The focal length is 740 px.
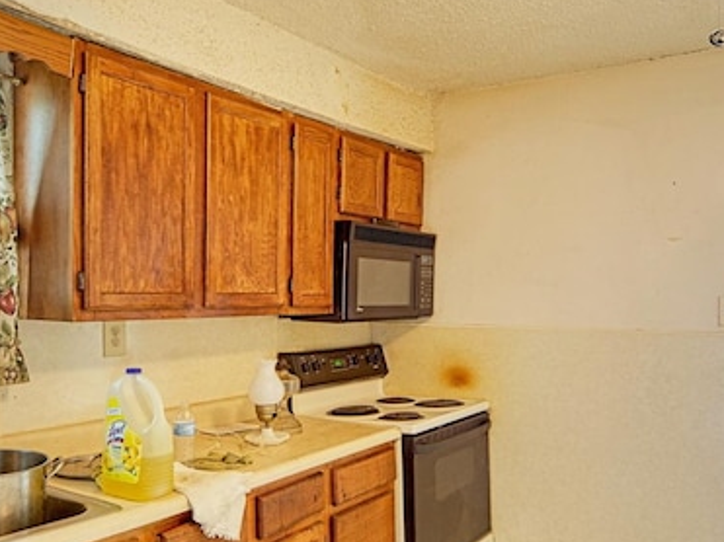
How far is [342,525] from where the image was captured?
7.54 feet

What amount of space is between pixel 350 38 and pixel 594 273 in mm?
1319

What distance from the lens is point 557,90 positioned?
122 inches

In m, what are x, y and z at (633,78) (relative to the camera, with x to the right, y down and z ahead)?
(1.04, -0.74, 2.96)

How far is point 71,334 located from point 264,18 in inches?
46.8

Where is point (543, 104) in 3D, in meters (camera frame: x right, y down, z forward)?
(0.74, -0.68, 3.13)

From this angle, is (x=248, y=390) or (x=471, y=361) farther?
(x=471, y=361)

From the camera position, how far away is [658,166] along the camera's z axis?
2.90m

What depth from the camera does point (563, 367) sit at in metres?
3.04

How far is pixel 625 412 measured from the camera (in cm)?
291

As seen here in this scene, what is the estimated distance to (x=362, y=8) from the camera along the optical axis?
2390 millimetres

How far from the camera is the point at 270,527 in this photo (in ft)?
6.56

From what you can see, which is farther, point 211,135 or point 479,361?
point 479,361

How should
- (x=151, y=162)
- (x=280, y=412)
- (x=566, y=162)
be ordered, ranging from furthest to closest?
(x=566, y=162) → (x=280, y=412) → (x=151, y=162)

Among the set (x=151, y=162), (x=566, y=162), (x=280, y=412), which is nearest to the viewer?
(x=151, y=162)

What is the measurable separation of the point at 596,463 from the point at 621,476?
0.10 metres

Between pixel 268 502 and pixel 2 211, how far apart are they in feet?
3.43

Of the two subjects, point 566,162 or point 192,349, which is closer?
point 192,349

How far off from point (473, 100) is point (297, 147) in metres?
1.01

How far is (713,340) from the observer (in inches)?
109

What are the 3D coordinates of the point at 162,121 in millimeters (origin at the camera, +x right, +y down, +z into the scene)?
(-570, -424, 2112)

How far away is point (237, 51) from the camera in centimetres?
236

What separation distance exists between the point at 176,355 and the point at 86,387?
385 mm
